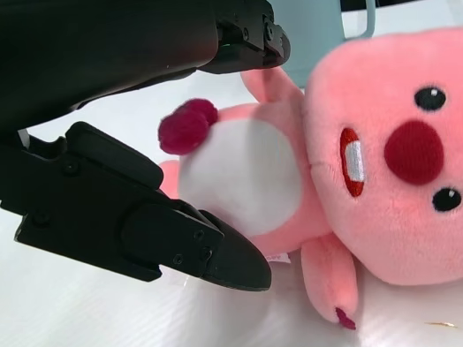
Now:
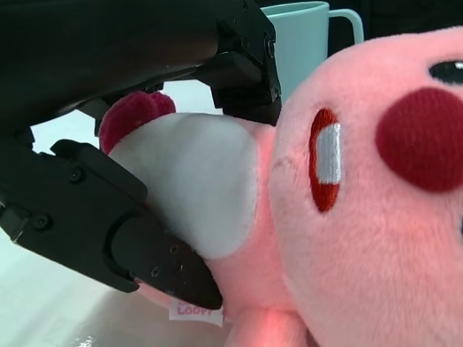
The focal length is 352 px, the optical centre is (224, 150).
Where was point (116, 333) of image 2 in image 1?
hidden
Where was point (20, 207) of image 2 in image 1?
on the gripper
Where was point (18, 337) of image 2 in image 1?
[157, 286]
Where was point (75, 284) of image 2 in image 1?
hidden
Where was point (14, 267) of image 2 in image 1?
hidden
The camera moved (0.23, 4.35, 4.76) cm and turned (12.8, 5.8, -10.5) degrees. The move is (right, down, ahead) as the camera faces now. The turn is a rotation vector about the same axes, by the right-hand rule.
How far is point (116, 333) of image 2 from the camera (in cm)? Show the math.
Match in image 1: hidden, so can't triangulate
Depth by eye ≈ 14.0 cm
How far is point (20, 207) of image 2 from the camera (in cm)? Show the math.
Match in image 1: it moves with the camera, so can't triangulate
Depth by eye ≈ 7.8 cm
